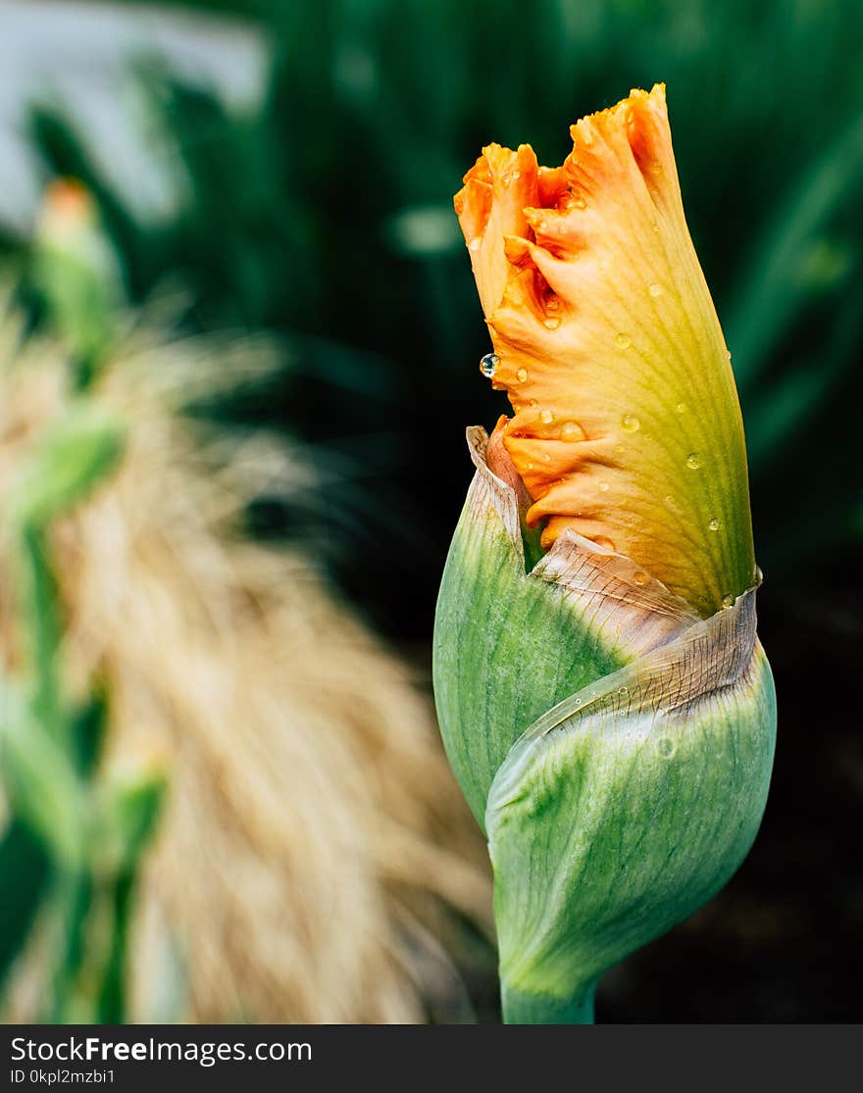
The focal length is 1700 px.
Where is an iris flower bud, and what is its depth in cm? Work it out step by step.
Pixel: (598, 566)
Edges: (591, 1018), (598, 120)
Size in pixels = sqrt((598 - 591)^2 + (1018 - 120)^2) = 898 px
Actual size: about 9.0 cm
Depth = focal length * actual size / size in pixels = 1700 * 9.0 / 898 = 17.0 cm
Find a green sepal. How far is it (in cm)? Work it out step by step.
Pixel: (632, 807)
Edges: (506, 987), (752, 590)
Size in pixels = sqrt((752 - 506)^2 + (987 - 590)^2) = 467 px
Actual size: about 4.8 cm
Depth = focal length * actual size / size in pixels = 1700 * 4.8 / 467 = 17.5 cm
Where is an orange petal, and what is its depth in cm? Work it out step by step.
Pixel: (614, 352)
Edges: (575, 129), (697, 610)
Size in pixels = sqrt((697 - 575)^2 + (610 - 129)^2) = 496 px
Actual size: about 4.8 cm
Depth = focal length * actual size / size in pixels = 1700 * 4.8 / 496 = 16.5 cm
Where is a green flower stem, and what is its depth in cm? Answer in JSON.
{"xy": [547, 1007], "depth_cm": 18.6}
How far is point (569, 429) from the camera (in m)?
0.166
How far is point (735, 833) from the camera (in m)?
0.176
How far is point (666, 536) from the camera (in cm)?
16.4
